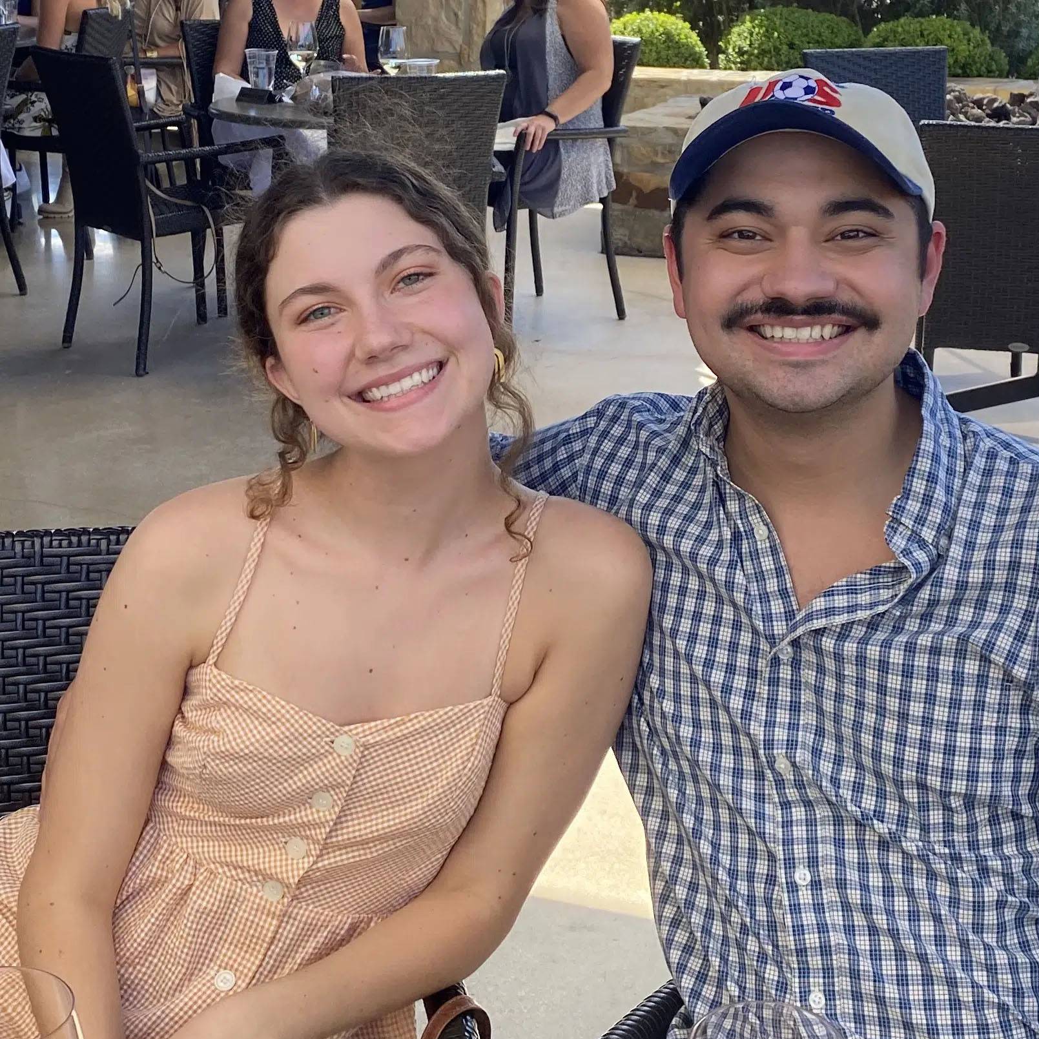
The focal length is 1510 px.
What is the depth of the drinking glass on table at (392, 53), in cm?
596.1
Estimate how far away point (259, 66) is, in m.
5.746
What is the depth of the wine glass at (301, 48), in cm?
580.9
